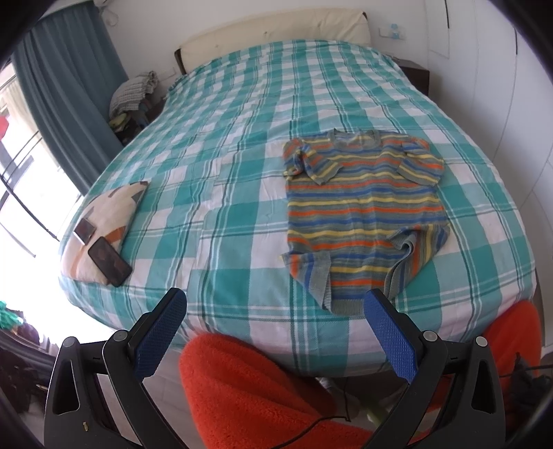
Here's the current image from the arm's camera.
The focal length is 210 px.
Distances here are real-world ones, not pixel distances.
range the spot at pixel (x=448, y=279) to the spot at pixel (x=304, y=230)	0.302 m
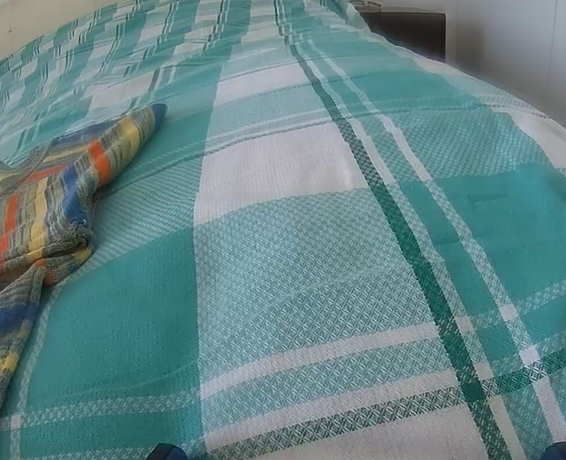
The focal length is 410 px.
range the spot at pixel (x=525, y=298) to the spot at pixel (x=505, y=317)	0.011 m
